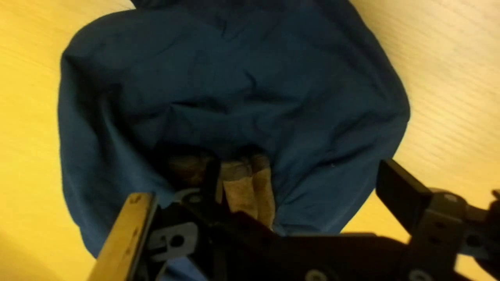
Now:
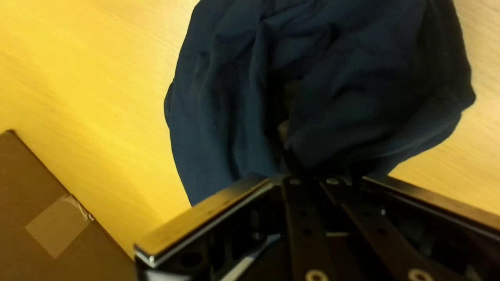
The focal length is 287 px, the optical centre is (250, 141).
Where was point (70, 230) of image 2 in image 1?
out of view
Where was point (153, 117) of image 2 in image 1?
[39, 203]
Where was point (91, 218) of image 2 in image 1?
out of view
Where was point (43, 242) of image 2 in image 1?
out of view
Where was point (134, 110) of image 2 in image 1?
[20, 198]
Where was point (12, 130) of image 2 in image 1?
out of view
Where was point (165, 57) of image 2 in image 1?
[37, 156]
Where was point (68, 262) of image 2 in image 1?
out of view
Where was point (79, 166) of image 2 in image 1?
out of view
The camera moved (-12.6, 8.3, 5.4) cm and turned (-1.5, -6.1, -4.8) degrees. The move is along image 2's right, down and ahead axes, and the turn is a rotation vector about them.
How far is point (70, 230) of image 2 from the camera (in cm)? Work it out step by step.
In image 1: out of view, so can't triangulate
Depth by eye ≈ 46.4 cm
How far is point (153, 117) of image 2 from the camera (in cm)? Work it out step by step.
In image 1: (39, 203)
Lens distortion: small
Corrected for the turn = (39, 203) rotated by (1.5, 6.1, 4.8) degrees = (80, 176)
Parallax in x = 80 - 153 = -73 px
Pixels from centre = 80 - 250 = -170 px
Depth = (focal length * move right - pixels from centre * move ahead) / parallax = (287 * (-12.6) - (-170) * 5.4) / (-73) = (-3616.2 - (-918)) / (-73) = -2698.2 / (-73) = 37.0 cm
